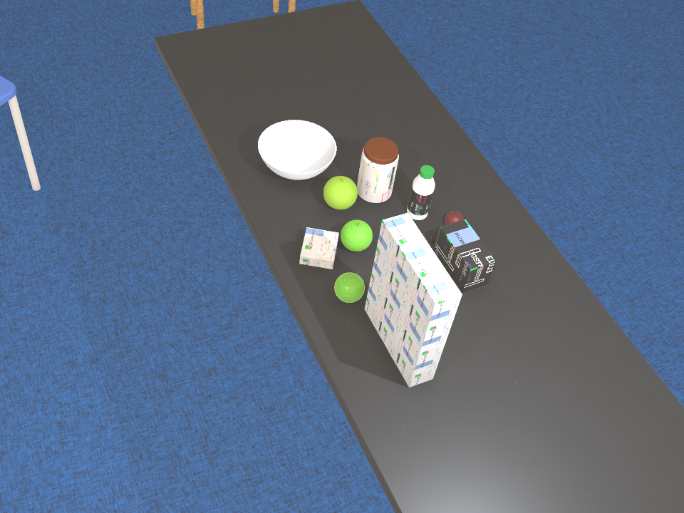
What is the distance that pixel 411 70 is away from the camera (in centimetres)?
216.8

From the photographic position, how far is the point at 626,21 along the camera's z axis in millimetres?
4059

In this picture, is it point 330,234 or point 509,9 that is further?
point 509,9

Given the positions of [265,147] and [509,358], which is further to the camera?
[265,147]

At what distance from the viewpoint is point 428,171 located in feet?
5.684

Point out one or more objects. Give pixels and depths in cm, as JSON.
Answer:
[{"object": "ball", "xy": [453, 217], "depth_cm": 178.5}]

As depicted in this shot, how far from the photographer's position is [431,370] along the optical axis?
1.523 meters

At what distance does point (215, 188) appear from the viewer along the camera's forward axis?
10.016ft

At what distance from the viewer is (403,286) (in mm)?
1433

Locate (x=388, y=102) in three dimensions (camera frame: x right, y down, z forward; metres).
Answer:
(0.119, -0.395, 2.075)

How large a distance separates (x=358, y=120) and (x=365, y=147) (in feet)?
0.923

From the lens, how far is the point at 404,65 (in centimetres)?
218.1

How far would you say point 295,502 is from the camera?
2.301m

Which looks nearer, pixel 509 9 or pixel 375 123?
pixel 375 123

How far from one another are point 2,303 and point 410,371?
1.667 metres

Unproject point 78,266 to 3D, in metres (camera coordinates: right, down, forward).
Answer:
(-0.898, 0.033, 2.760)

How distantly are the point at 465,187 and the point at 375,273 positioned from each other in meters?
0.473

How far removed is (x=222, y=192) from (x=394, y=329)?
5.434 ft
